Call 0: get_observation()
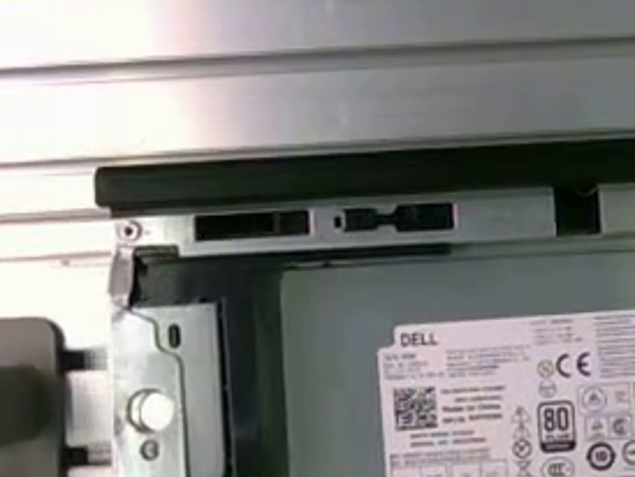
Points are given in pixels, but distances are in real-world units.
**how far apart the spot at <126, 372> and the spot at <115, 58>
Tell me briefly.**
0.218 m

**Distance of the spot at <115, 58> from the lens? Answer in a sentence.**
The camera is 0.404 m from the spot at <115, 58>.

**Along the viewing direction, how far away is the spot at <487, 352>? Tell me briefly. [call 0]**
Looks like 0.219 m.

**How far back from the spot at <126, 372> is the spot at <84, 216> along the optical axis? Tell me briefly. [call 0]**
by 0.183 m

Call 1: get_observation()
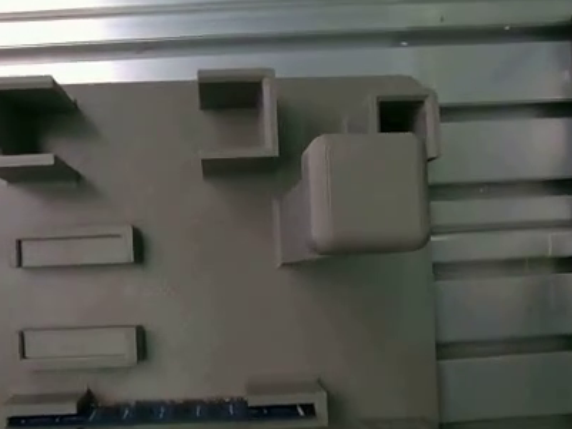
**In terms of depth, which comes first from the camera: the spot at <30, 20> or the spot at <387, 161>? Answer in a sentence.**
The spot at <387, 161> is in front.

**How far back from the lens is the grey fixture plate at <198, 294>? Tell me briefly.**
0.267 m.

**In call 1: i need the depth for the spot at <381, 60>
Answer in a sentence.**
The camera is 0.297 m from the spot at <381, 60>.

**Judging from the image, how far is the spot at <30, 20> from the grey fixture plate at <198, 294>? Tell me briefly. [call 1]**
Somewhere around 0.161 m.

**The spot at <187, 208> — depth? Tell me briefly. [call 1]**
0.270 m or so.

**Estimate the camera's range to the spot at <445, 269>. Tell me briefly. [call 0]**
Roughly 0.222 m from the viewpoint.

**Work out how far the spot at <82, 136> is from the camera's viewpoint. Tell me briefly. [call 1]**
Roughly 0.268 m from the viewpoint.

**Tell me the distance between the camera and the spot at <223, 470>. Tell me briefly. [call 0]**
Maybe 0.214 m.

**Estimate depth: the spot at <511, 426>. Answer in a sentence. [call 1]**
That's 0.289 m.

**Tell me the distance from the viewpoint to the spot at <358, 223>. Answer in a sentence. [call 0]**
The spot at <358, 223> sits about 0.216 m away.

